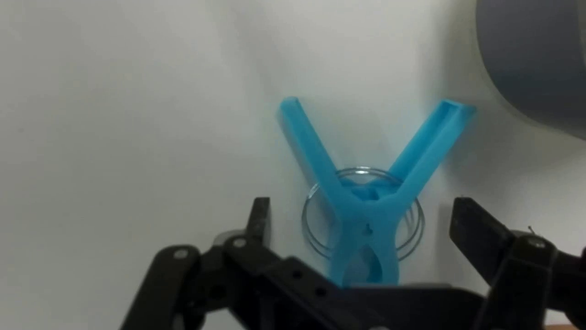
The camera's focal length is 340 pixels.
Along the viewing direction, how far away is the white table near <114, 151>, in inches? 6.7 inches.
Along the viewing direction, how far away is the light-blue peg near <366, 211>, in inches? 6.1 inches.
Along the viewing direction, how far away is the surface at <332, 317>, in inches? 2.9 inches.
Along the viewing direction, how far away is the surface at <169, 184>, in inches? 6.9 inches.
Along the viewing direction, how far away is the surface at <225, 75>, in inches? 6.2 inches.
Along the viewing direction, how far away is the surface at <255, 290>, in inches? 3.8 inches.
